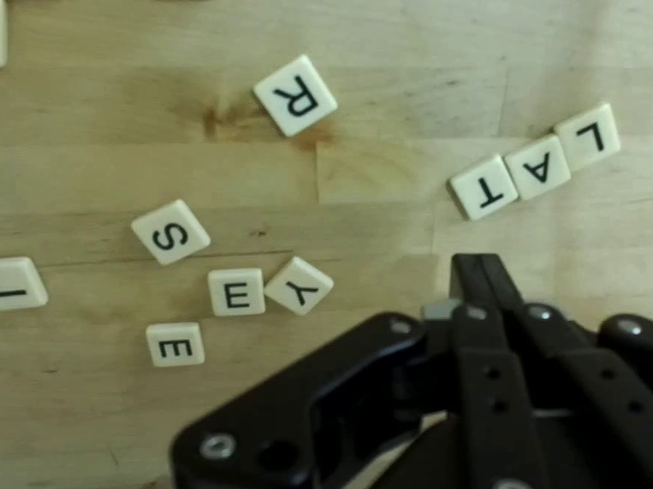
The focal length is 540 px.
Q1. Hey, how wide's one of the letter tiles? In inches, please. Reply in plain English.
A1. Edge to edge, the letter tiles span 0.8 in.

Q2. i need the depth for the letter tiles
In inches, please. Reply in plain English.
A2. In this image, the depth of the letter tiles is roughly 7.8 in.

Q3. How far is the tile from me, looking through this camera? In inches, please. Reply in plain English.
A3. The camera sees the tile at a depth of 7.3 in.

